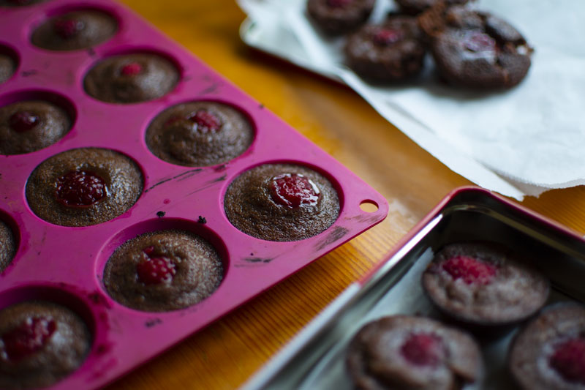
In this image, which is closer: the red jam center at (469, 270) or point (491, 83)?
red jam center at (469, 270)
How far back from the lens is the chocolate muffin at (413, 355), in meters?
0.255
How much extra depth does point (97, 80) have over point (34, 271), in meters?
0.103
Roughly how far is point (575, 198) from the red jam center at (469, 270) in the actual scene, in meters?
0.107
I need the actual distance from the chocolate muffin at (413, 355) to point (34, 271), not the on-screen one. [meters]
0.152
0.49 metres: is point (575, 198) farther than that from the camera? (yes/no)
No
